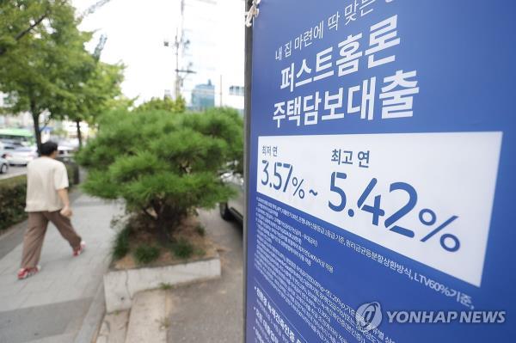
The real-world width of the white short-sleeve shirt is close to 0.50 metres.
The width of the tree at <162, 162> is 1.77 metres.
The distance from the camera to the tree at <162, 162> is 3.52 metres.
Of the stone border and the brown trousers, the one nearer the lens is the stone border.
